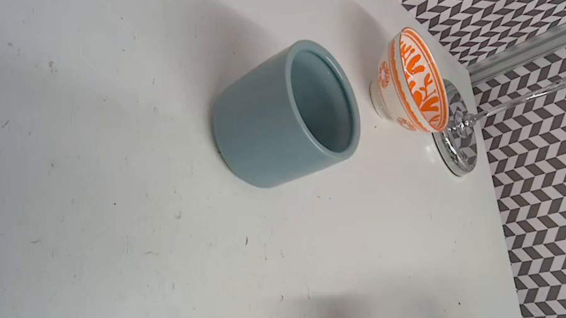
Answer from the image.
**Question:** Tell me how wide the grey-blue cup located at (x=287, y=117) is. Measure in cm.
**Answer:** 10.1 centimeters.

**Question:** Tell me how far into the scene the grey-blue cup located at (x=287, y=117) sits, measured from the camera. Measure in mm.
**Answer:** 249 millimeters.

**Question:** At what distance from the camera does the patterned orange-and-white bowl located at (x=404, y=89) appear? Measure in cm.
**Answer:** 43.8 centimeters.

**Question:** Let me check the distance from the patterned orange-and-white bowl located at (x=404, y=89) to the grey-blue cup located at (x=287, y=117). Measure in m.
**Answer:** 0.225 meters.

